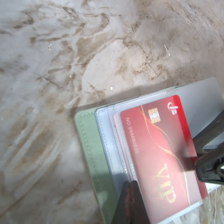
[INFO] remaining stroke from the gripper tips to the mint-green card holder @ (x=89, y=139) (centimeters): 1.5
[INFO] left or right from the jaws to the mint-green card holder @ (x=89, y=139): left
